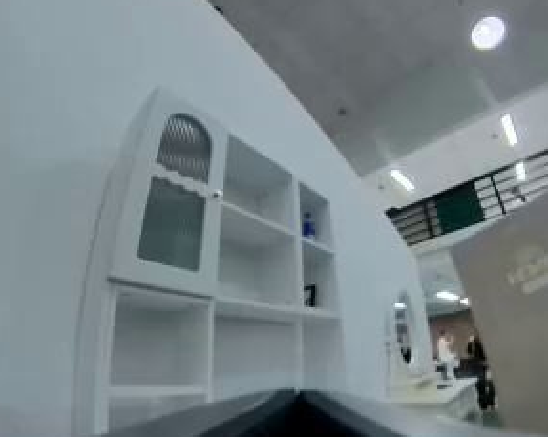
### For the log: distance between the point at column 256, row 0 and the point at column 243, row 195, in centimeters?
approximately 399.7cm

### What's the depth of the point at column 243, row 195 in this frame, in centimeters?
approximately 141.1cm

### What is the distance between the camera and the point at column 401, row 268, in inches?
approximately 103.7in

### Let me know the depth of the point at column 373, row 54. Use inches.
approximately 180.1in

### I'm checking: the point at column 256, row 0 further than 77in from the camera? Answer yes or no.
yes

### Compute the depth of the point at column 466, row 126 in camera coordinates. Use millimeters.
approximately 5038mm

